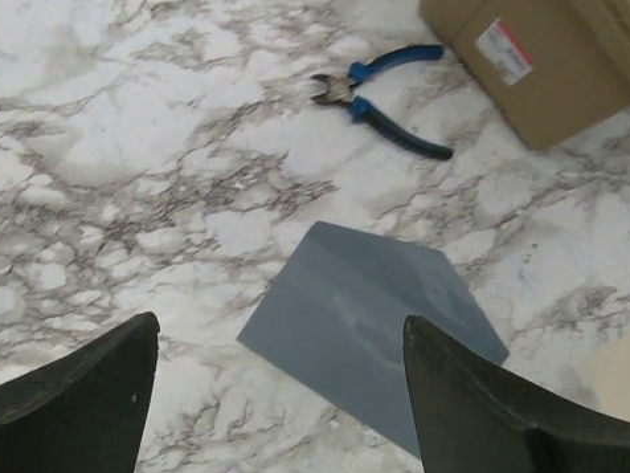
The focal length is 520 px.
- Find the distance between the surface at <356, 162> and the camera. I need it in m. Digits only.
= 0.498
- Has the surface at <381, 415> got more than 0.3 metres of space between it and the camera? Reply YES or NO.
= YES.
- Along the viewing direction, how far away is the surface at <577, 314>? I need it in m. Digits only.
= 0.518
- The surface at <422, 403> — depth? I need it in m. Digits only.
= 0.125
